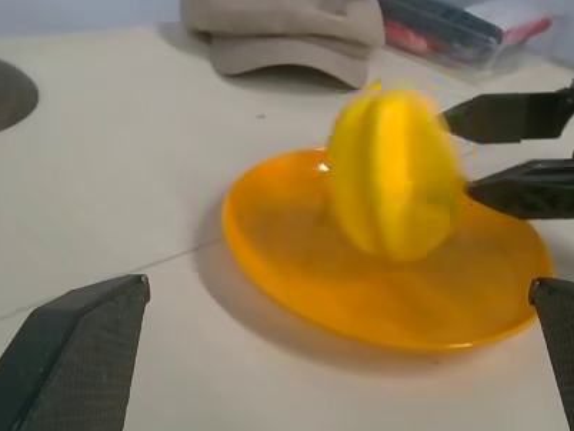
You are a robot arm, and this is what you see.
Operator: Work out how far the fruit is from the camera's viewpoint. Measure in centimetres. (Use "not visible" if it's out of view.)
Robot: 25.9
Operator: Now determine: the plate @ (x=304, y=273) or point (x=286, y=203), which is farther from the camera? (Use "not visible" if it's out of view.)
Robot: point (x=286, y=203)
